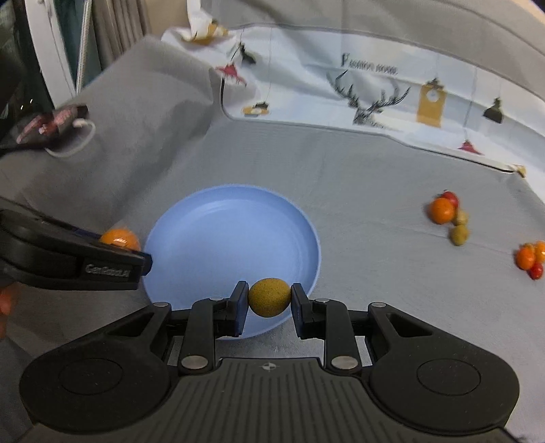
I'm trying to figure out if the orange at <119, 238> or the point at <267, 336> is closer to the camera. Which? the orange at <119, 238>
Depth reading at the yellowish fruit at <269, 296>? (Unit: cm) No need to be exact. 13 cm
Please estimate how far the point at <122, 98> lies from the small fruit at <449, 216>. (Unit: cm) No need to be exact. 50 cm
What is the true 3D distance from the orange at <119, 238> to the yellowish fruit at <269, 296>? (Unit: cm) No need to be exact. 13 cm
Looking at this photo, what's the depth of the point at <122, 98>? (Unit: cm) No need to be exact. 28 cm
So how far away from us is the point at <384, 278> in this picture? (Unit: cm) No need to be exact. 27 cm
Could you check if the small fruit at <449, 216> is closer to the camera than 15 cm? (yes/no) no
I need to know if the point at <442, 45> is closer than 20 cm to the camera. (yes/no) no
